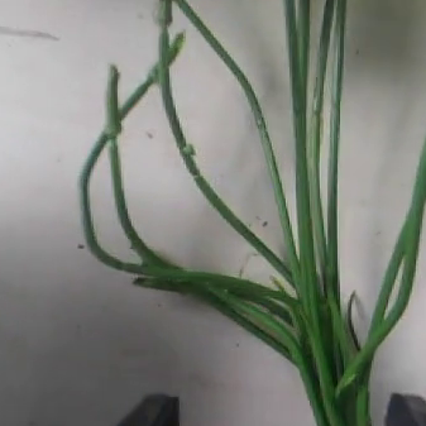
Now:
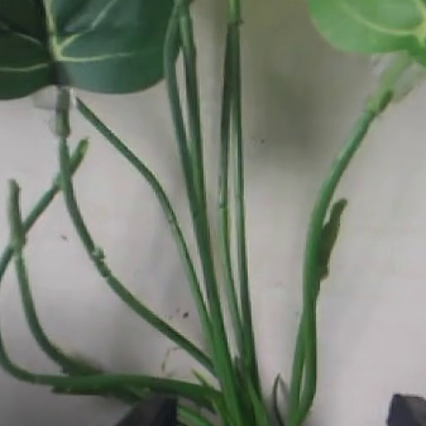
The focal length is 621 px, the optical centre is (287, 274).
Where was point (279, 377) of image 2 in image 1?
[355, 294]
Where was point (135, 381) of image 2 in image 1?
[216, 282]
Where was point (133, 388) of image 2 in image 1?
[212, 289]
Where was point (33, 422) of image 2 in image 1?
[113, 312]
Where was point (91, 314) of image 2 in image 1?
[175, 213]
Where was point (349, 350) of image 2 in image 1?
out of view
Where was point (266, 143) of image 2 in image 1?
[363, 54]
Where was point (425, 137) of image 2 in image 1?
out of view
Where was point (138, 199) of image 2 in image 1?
[228, 101]
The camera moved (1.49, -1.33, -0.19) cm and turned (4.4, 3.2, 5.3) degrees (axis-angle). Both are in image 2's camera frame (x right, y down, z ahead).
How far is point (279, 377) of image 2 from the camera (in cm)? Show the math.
Match in image 1: (355, 294)
Lens distortion: small
Without the rotation = (355, 294) rotated by (-4.4, -3.2, -5.3) degrees = (324, 337)
Disparity in x = 324 − 279 = 45 px
Pixels from centre = 324 − 287 = 37 px
Depth = (focal length × move right − pixels from centre × move ahead) ÷ disparity = (621 × 1.49 − 37 × (-0.19)) ÷ 45 = (925.29 − (-7.03)) ÷ 45 = 932.32 ÷ 45 = 20.7 cm
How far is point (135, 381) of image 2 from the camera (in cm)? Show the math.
Match in image 1: (216, 282)
Lens distortion: small
Without the rotation = (216, 282) rotated by (-4.4, -3.2, -5.3) degrees = (184, 338)
Disparity in x = 184 − 135 = 49 px
Pixels from centre = 184 − 287 = -103 px
Depth = (focal length × move right − pixels from centre × move ahead) ÷ disparity = (621 × 1.49 − (-103) × (-0.19)) ÷ 49 = (925.29 − 19.57) ÷ 49 = 905.72 ÷ 49 = 18.5 cm
